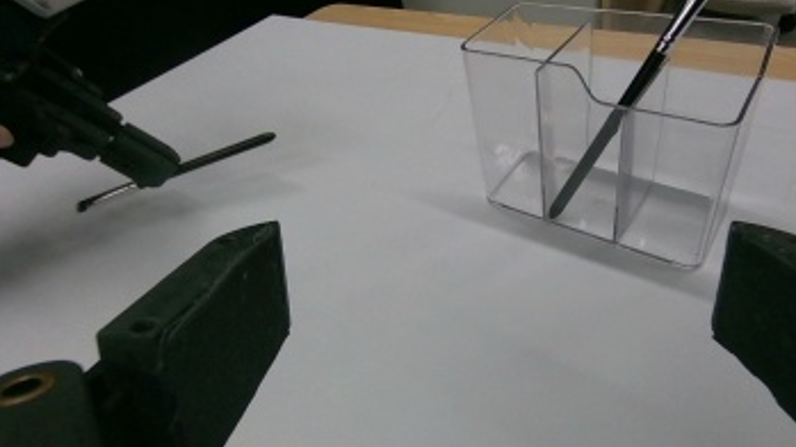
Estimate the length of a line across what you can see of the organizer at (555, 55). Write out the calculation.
True span ≈ 12.8 cm
Opposite edges: (466, 70), (740, 150)
Span in the image = √((740 - 466)² + (150 - 70)²) = 285 px
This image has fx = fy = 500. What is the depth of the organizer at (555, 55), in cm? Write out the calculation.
Depth = focal length · true span / span in the image = 500 · 12.8 / 285 = 22.5 cm
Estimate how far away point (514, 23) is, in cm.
26.7
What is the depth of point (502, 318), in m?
0.242
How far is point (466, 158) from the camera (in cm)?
34.4
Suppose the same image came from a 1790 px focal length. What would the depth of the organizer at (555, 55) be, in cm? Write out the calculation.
Depth = focal length · true span / span in the image = 1790 · 12.8 / 285 = 80.4 cm
